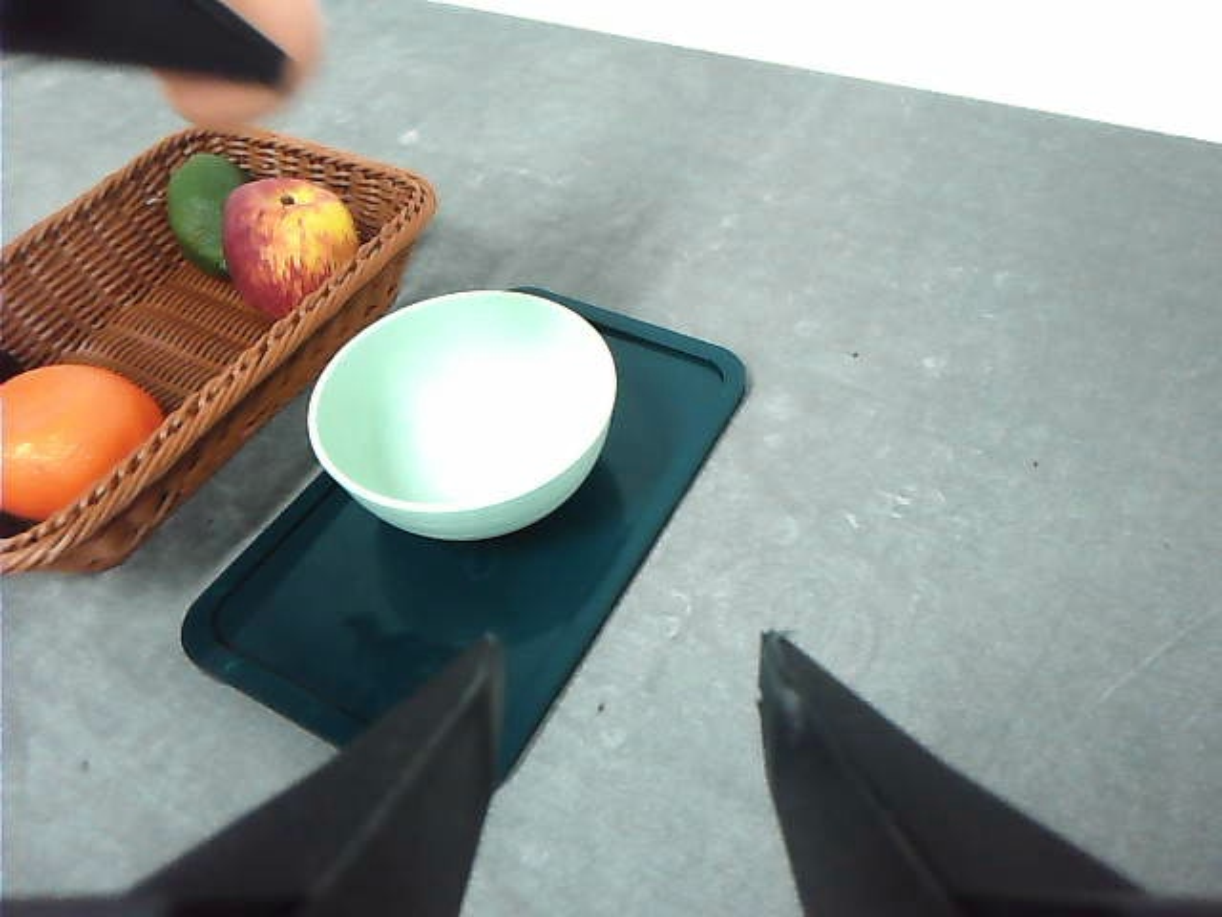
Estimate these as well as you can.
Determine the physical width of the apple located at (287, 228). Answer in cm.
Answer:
Roughly 6.8 centimetres.
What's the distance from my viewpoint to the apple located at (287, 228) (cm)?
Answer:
Close to 44.2 centimetres.
